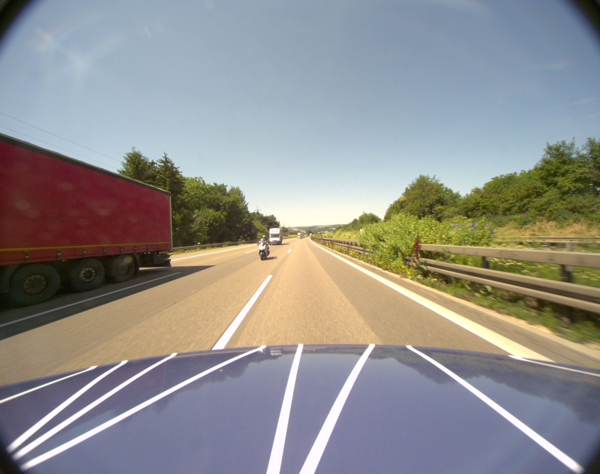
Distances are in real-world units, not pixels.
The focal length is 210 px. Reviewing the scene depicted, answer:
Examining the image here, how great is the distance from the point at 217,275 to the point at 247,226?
61.0 m

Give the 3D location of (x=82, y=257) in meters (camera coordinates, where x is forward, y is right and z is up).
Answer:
(6.35, -6.59, -0.54)

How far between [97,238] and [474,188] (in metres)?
52.7

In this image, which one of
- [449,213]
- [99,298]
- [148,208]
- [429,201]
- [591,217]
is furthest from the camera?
[429,201]

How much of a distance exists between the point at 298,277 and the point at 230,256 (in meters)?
12.3

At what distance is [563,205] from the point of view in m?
23.8

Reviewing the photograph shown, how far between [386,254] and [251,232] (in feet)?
212

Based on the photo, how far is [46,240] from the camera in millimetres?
5465

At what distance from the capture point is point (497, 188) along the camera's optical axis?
33150 mm

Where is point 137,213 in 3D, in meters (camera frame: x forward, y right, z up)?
(8.59, -6.67, 1.08)

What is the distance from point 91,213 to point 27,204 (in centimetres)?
158

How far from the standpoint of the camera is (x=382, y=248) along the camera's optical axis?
9742mm

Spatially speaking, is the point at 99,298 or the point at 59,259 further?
the point at 99,298

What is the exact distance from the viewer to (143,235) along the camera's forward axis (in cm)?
887

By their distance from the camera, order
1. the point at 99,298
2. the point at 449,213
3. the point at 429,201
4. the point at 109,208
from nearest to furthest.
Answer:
the point at 99,298
the point at 109,208
the point at 449,213
the point at 429,201

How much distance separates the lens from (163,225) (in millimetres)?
10237

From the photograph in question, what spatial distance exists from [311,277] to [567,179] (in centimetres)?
3505

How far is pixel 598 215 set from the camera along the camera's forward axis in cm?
1970

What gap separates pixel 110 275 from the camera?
7456 millimetres

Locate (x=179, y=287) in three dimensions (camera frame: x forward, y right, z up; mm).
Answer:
(7356, -4228, -1664)

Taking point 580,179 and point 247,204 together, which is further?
point 247,204

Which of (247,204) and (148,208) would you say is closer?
(148,208)

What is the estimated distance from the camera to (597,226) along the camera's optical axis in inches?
759
